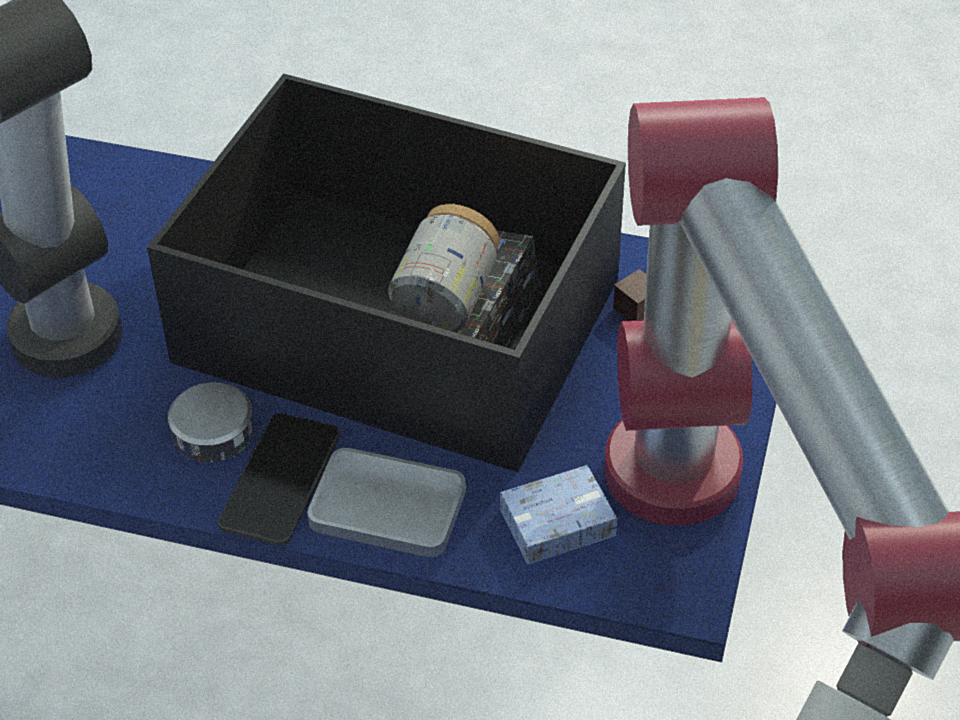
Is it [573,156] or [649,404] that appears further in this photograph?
[573,156]

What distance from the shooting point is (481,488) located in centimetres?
177.6

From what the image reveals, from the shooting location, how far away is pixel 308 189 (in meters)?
2.06

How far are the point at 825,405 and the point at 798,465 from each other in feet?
4.28

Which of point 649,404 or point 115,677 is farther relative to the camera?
point 115,677

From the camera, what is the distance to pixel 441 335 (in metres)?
1.69

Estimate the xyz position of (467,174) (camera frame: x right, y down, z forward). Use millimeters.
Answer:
(-14, -203, 1946)

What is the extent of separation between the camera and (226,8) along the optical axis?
11.487ft

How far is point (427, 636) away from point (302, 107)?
855mm

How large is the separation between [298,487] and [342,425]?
0.317 feet

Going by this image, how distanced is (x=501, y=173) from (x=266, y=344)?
326 millimetres

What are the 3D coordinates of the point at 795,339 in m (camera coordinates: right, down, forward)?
(0.254, -0.016, 1.429)

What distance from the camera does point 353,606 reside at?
8.295 feet

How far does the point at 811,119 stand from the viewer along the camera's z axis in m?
3.25

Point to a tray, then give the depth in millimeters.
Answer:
[387, 502], 1761 millimeters

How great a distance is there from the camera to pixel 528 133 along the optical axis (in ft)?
10.61

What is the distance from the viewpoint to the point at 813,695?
1.39 m

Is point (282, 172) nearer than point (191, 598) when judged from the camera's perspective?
Yes

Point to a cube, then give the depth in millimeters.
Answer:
[631,296], 1905 millimeters
